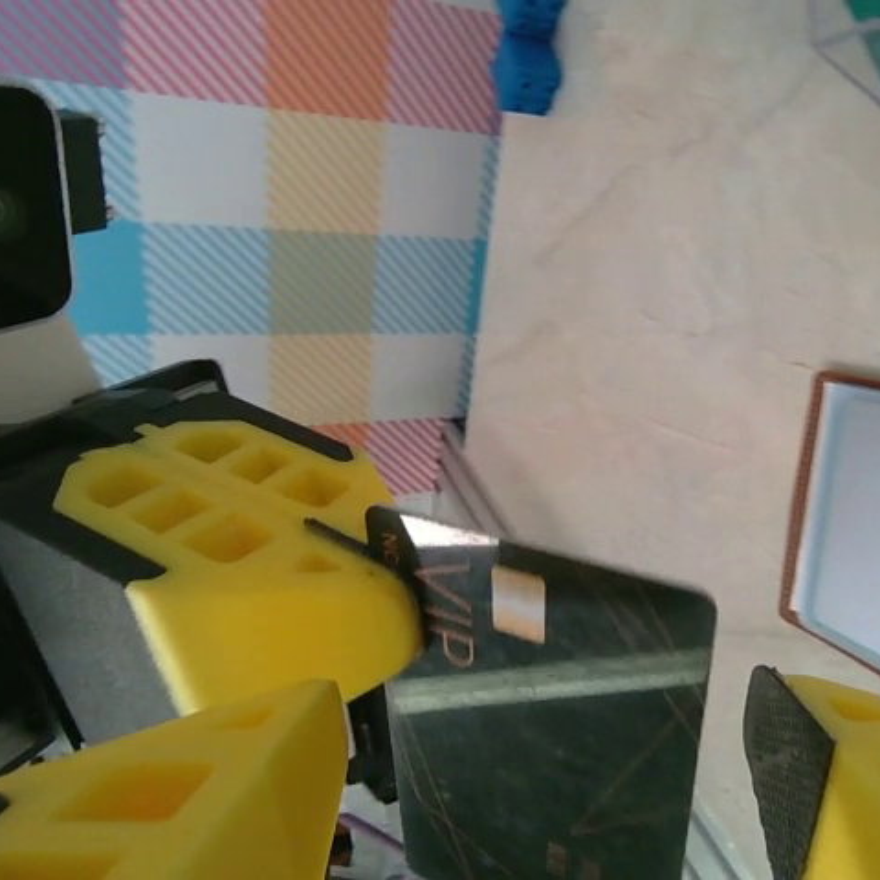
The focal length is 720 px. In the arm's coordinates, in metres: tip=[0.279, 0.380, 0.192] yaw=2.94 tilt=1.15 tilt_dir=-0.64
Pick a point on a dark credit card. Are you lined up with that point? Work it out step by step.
Dark credit card: at (565, 736)
Spot straight below the gripper: (633, 694)
Error right in the picture: about -0.013 m
Error up in the picture: about -0.011 m
Picture right, in the arm's axes = (cos(yaw), sin(yaw)) = (cos(2.94), sin(2.94)) = (-0.980, 0.200)
Picture up, in the arm's axes = (-sin(yaw), cos(yaw)) = (-0.200, -0.980)
Move = error right * picture right + error up * picture up = -0.013 * (-0.980, 0.200) + (-0.011) * (-0.200, -0.980) = (0.015, 0.008) m
New position = tip + move = (0.279, 0.380) + (0.015, 0.008) = (0.294, 0.388) m
Distance to move = sqrt(0.015^2 + 0.008^2) = 0.017 m
Lined up (within 0.02 m)? 0.017 < 0.02, so yes
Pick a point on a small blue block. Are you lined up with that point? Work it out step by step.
Small blue block: at (532, 55)
Spot straight below the gripper: (633, 694)
Error right in the picture: about -0.330 m
Error up in the picture: about 0.253 m
Picture right, in the arm's axes = (cos(yaw), sin(yaw)) = (cos(2.94), sin(2.94)) = (-0.980, 0.200)
Picture up, in the arm's axes = (-sin(yaw), cos(yaw)) = (-0.200, -0.980)
Move = error right * picture right + error up * picture up = -0.330 * (-0.980, 0.200) + 0.253 * (-0.200, -0.980) = (0.273, -0.314) m
New position = tip + move = (0.279, 0.380) + (0.273, -0.314) = (0.552, 0.066) m
Distance to move = sqrt(0.273^2 + (-0.314)^2) = 0.416 m
Lined up (within 0.02 m)? 0.416 >= 0.02, so no
